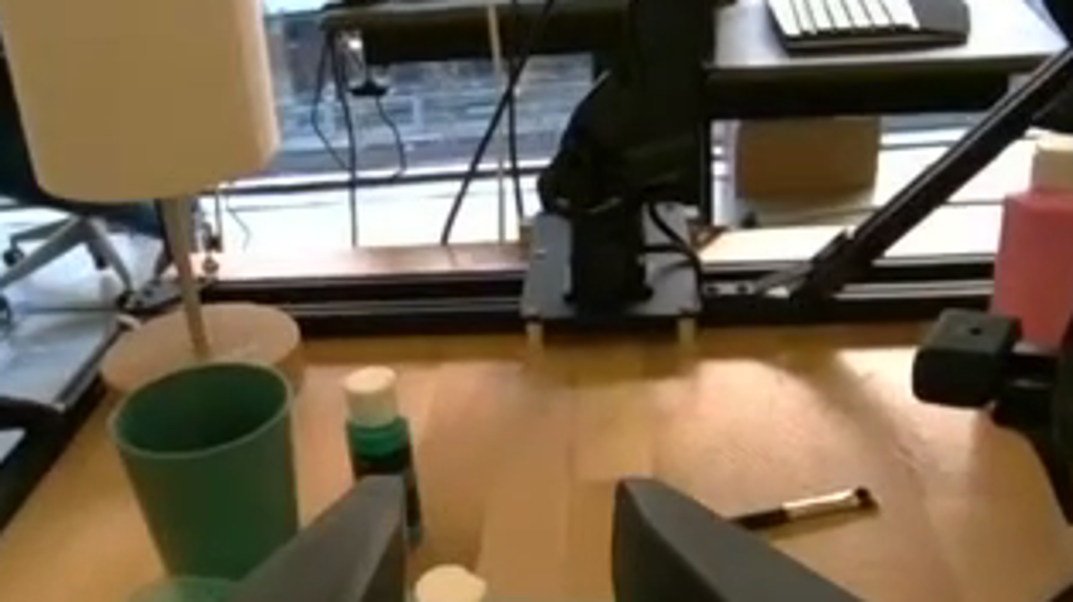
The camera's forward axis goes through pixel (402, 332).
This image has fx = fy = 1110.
<question>Tell me the coordinates of the dark green cup in the camera's frame of reference, where the axes are x right, y down, z forward, in centimetres.</question>
<answer>(-9.1, 7.0, 49.4)</answer>
